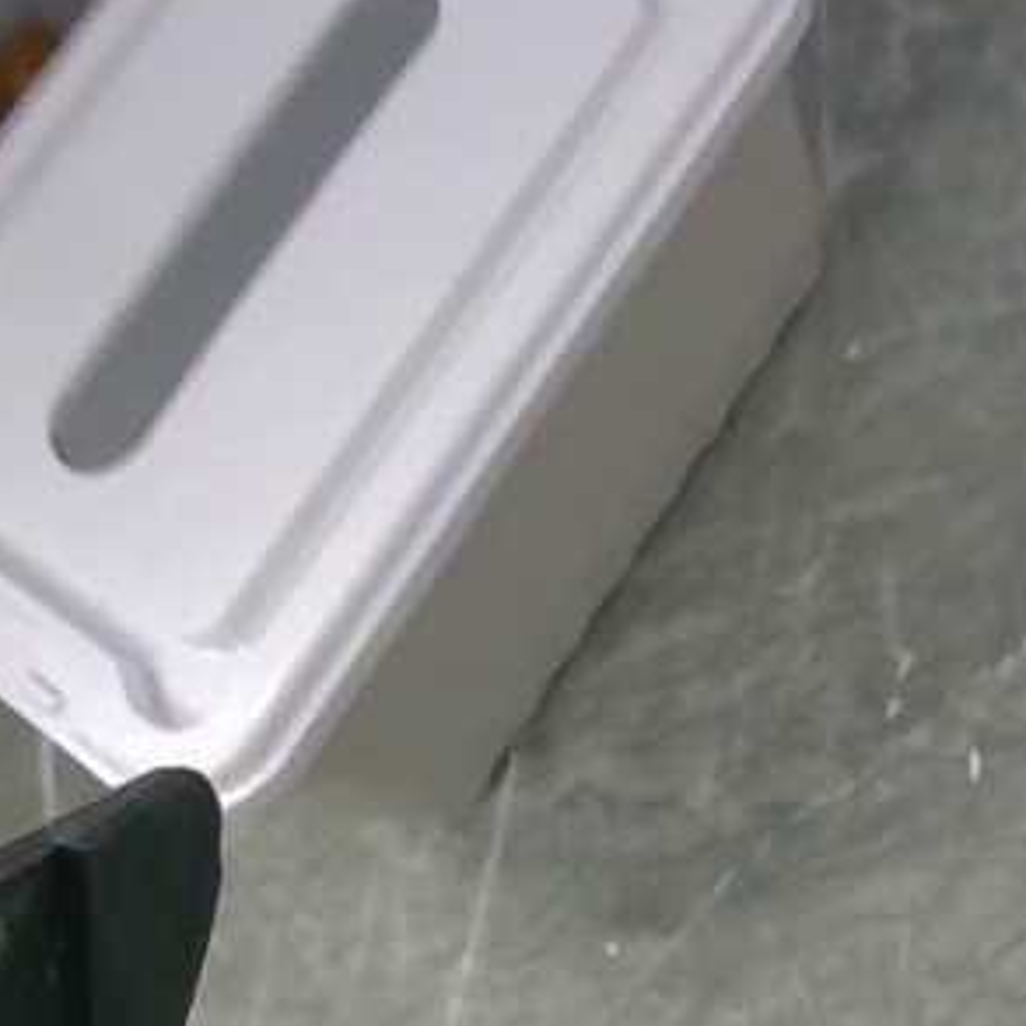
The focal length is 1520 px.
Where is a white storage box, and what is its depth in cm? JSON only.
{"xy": [267, 404], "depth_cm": 40.0}
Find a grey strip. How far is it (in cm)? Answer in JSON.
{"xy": [372, 40], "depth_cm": 43.3}
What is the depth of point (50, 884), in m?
0.118
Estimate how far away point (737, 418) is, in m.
0.537
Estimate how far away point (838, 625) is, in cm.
50.2
